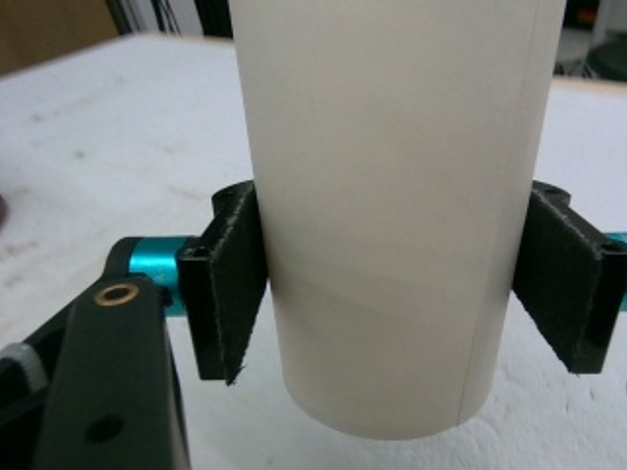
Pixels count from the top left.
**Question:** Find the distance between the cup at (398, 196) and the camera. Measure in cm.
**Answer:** around 7.4 centimeters

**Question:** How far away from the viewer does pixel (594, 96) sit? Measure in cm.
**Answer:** around 29.9 centimeters

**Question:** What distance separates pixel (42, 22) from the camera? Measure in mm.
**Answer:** around 1638 millimeters

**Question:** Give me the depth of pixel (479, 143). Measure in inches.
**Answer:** around 2.8 inches

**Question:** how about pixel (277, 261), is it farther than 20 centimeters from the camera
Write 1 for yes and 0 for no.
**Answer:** 0

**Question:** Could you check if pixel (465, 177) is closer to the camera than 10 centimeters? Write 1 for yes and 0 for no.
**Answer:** 1

